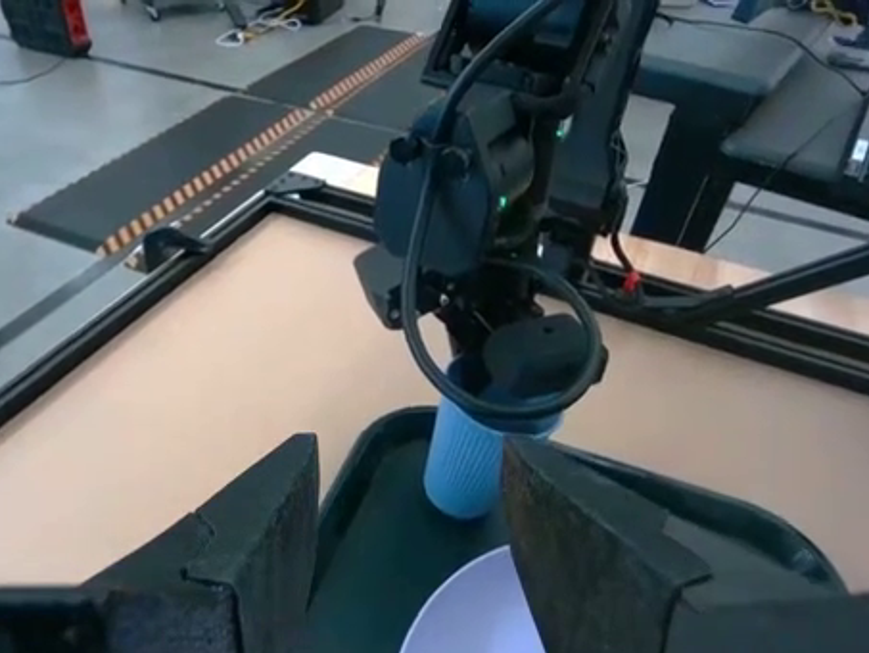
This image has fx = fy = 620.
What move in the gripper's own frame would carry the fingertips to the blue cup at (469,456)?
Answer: Right 73 mm, down 172 mm and forward 306 mm
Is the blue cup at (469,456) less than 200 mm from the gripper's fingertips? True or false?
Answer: False
